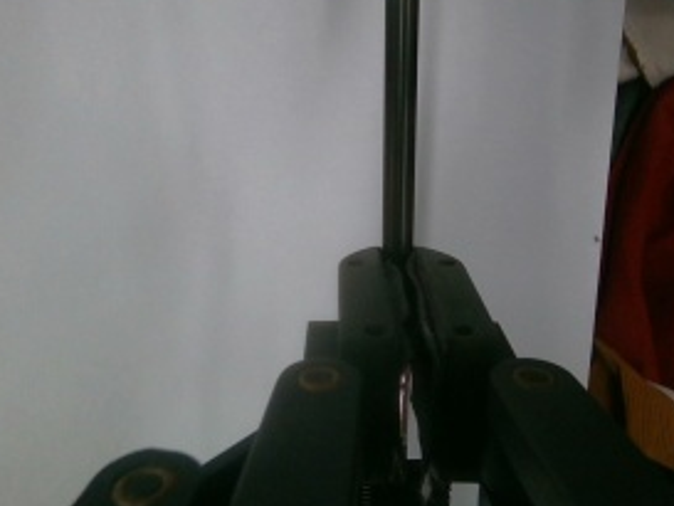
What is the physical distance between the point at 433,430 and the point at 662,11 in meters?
0.27

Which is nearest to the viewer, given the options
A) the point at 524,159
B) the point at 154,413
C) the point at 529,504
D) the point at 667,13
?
the point at 529,504

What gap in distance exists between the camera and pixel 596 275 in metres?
0.20

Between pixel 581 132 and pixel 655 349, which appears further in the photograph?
pixel 655 349

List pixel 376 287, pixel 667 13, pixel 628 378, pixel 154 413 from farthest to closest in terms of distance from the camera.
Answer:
pixel 667 13
pixel 628 378
pixel 154 413
pixel 376 287

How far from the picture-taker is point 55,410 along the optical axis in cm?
17.3

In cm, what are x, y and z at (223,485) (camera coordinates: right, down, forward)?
(-1.4, 2.8, 6.4)

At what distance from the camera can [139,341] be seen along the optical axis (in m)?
0.18

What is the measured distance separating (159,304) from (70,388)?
0.04 metres

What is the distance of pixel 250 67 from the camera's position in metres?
0.19

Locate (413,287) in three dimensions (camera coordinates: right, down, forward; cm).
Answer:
(1.4, 0.6, 9.7)

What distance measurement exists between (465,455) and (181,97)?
15.7 cm

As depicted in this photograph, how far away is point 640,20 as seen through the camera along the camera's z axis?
0.25 meters

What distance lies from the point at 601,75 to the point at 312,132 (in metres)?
0.11

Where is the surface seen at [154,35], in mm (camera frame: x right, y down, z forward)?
(-64, -76, 190)

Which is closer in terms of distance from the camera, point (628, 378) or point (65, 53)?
point (65, 53)

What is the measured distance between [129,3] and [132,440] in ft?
0.49

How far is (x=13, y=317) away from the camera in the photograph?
175 mm

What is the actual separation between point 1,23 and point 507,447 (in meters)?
0.21

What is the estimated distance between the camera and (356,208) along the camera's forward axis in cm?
19.0

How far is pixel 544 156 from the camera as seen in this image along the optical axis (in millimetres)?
198

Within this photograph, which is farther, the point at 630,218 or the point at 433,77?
the point at 630,218

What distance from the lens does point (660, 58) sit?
258 mm
